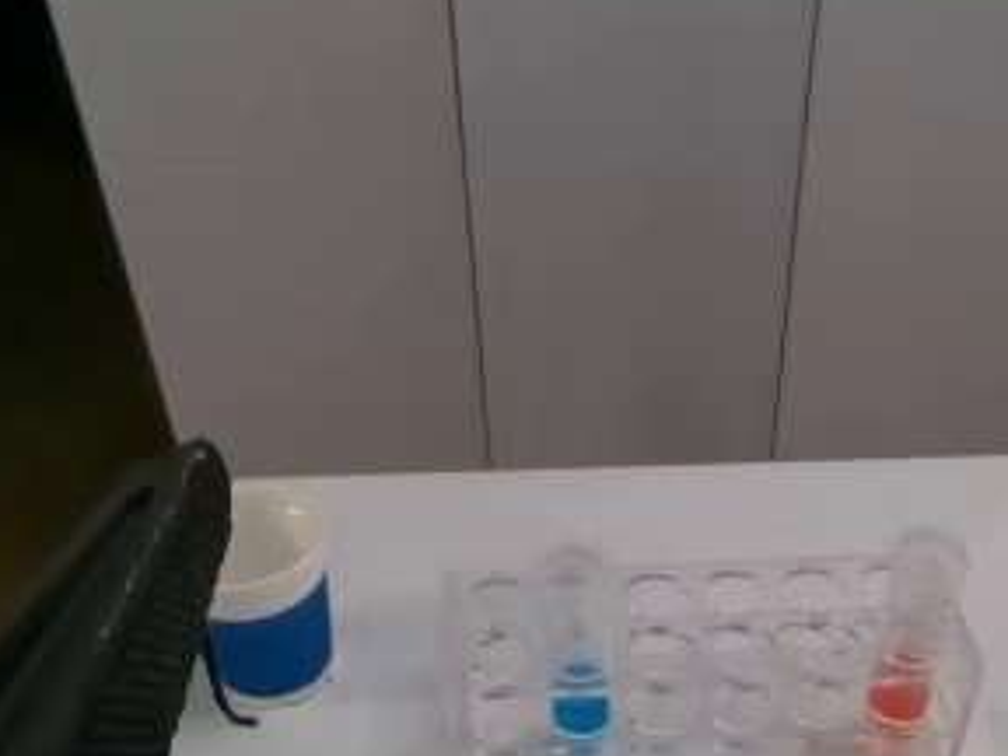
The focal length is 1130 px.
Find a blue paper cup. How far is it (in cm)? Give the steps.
Pixel: (274, 610)
Endpoints: (271, 488), (271, 705)
Span in the image = 705 - 488 = 217 px
Real span ≈ 10.8 cm
Distance from the camera = focal length × real span / span in the image = 1130 × 10.8 / 217 = 56.2 cm
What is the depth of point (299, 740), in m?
0.56
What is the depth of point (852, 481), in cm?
69.6
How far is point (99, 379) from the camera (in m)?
2.30
